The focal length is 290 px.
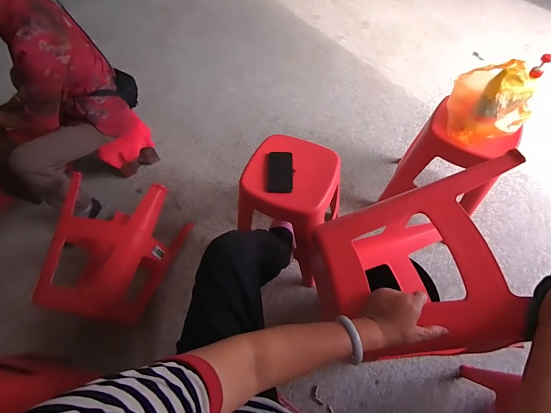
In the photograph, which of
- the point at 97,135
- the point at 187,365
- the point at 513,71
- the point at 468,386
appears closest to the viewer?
the point at 187,365

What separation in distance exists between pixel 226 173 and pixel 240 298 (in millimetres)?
1050

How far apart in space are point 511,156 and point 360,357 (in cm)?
54.4

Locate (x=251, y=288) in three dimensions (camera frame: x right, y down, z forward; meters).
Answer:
(-0.050, 0.170, 0.610)

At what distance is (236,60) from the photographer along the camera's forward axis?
2.008 meters

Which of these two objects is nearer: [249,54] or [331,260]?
[331,260]

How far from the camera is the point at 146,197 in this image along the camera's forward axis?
3.490ft

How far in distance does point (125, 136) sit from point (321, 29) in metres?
1.658

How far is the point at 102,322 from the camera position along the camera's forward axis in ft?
3.732

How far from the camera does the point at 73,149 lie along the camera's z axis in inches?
48.48

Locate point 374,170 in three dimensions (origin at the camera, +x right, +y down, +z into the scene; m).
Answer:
(0.505, -0.181, 1.493)

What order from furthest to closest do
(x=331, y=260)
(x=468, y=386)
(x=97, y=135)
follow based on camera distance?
(x=97, y=135)
(x=468, y=386)
(x=331, y=260)

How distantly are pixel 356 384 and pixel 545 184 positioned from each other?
136.7 centimetres

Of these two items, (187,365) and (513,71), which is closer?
(187,365)

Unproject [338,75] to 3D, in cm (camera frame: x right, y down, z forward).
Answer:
(40.1, -83.4, 186.9)

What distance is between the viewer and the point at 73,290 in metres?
1.066

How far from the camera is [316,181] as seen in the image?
0.912m

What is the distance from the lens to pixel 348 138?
164.9cm

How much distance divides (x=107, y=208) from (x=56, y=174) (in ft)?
1.164

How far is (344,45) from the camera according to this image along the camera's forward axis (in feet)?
6.662

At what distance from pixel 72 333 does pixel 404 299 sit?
1219mm

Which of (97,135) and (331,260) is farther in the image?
(97,135)

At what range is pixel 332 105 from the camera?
1771 millimetres
